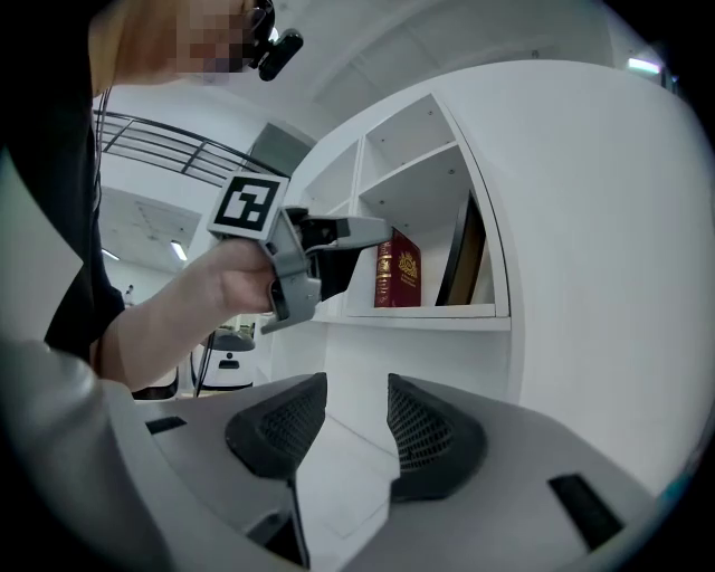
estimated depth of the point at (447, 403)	6.4 centimetres
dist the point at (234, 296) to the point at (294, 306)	6.0 centimetres
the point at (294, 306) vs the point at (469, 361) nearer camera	The point at (294, 306)
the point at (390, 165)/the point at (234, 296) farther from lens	The point at (390, 165)
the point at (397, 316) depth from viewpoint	25.1 centimetres
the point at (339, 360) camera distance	67.7 centimetres
